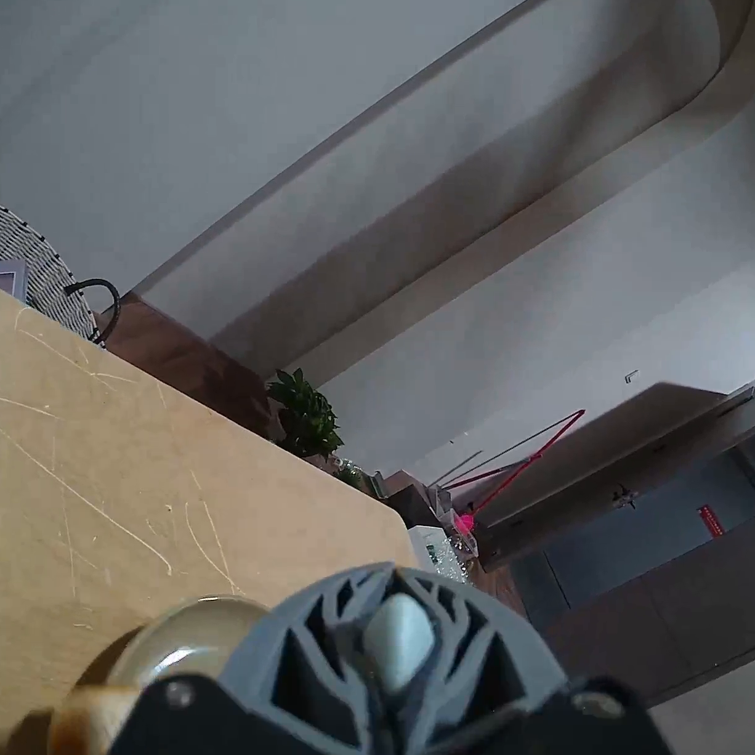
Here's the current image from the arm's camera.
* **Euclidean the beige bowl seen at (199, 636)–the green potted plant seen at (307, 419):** 170.1 cm
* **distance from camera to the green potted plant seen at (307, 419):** 197.3 cm
